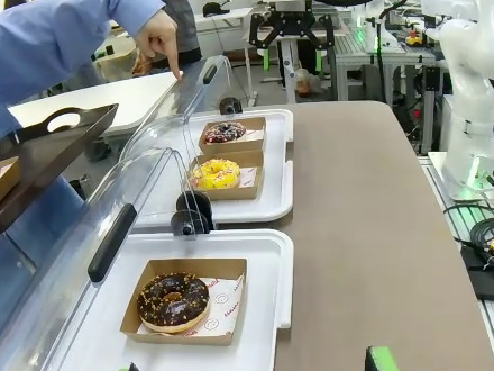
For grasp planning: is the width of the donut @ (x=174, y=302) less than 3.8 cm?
No.
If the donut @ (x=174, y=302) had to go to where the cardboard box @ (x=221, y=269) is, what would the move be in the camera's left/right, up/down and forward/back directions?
6 cm to the right, 4 cm up, 5 cm forward.
